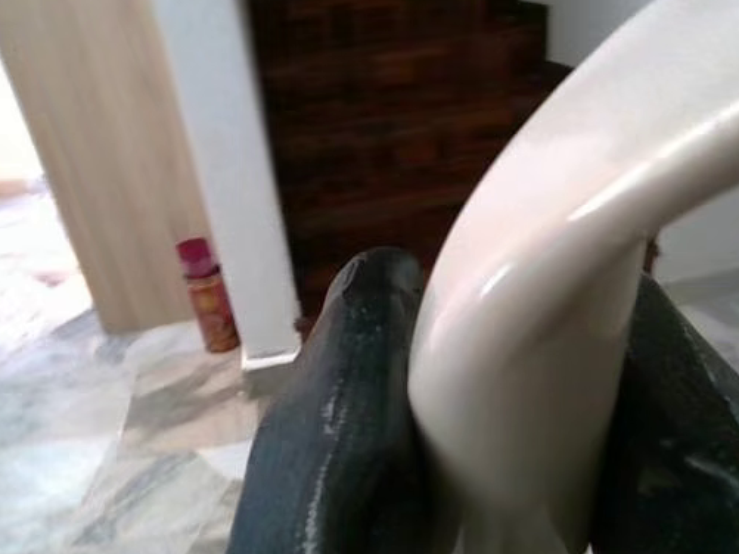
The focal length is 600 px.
<question>the depth at pixel <201, 548>? Tell me briefly.</question>
<answer>Close to 1002mm.</answer>
<question>the depth at pixel <221, 5>? Tell me briefly.</question>
<answer>Close to 968mm.</answer>
<question>the depth at pixel <238, 39>? Tell me briefly.</question>
<answer>Close to 995mm.</answer>
